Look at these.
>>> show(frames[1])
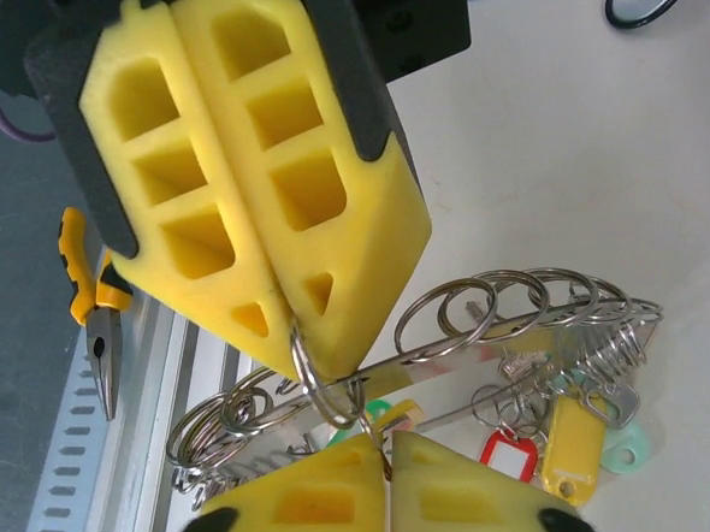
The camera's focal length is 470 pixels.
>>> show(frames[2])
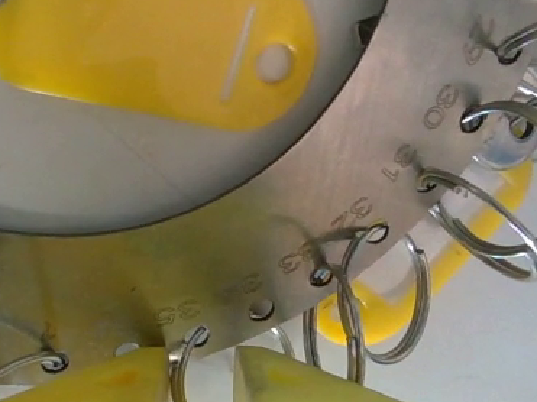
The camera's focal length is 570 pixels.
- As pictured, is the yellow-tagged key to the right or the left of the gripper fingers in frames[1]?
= right
